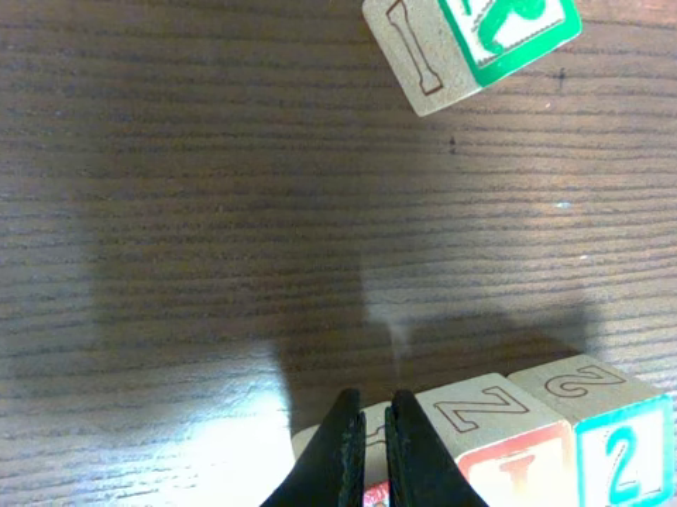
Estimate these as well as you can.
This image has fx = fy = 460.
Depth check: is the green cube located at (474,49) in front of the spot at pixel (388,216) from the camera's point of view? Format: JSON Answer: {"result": true}
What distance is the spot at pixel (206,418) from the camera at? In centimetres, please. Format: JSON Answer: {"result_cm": 11.2}
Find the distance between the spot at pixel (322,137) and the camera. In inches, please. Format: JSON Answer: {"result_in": 4.3}
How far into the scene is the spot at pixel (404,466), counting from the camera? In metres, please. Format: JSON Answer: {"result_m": 0.066}
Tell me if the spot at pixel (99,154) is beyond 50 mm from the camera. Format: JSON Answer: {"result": true}
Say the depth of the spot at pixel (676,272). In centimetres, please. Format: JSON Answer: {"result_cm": 13.9}
